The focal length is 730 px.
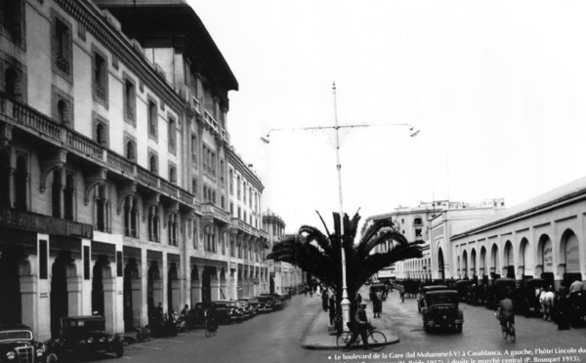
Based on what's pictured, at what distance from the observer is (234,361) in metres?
22.0

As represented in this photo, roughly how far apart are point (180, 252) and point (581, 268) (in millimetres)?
22736

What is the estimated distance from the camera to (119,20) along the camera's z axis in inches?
1395

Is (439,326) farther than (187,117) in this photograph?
No

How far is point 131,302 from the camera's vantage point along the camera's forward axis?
36062 mm

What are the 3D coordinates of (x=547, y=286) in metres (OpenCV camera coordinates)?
(12.98, 5.36, 37.03)

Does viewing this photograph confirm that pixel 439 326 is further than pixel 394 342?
Yes

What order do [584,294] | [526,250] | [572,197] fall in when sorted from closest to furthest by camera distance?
1. [584,294]
2. [572,197]
3. [526,250]

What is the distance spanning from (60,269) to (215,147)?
2364 centimetres

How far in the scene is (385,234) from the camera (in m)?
30.2

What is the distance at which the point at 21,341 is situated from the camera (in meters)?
19.8

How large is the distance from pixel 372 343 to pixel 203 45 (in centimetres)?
2309

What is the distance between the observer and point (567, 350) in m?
18.8

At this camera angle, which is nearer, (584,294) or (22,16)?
(22,16)

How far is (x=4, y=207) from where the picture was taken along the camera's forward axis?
20219 millimetres

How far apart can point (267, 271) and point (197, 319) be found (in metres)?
37.1

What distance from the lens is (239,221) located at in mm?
57031

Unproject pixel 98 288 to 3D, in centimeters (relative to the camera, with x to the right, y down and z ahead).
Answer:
(-857, 471, 3194)

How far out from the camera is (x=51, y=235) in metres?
24.5

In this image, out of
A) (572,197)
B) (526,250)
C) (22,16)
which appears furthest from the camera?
(526,250)

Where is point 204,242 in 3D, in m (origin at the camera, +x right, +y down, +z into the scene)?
(-6.04, 4.17, 49.59)

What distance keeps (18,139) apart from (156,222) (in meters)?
17.1

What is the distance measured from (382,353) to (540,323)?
13158 mm
